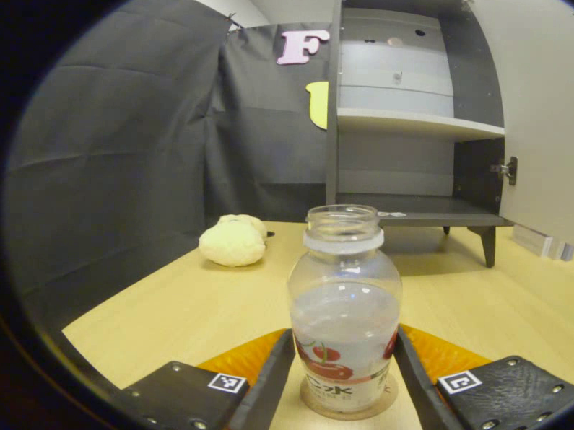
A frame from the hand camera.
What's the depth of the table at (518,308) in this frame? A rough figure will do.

I'd say 18 cm.

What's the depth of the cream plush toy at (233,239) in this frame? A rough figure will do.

I'd say 43 cm.

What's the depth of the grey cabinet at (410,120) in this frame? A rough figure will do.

I'd say 30 cm.

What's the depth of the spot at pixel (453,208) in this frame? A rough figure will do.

I'd say 37 cm.

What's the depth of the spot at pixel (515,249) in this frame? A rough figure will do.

I'd say 36 cm.

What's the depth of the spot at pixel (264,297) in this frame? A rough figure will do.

I'd say 34 cm.

